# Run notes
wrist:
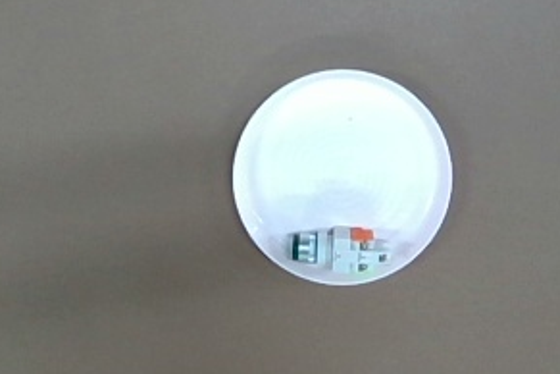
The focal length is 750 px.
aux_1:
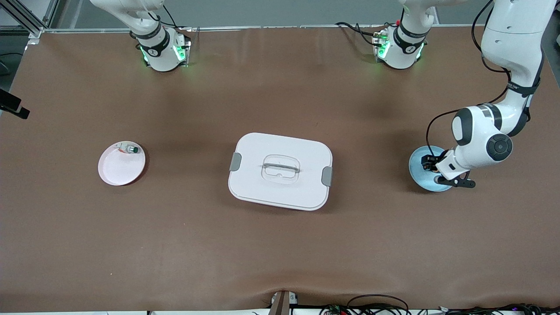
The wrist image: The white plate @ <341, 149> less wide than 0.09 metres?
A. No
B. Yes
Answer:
A.
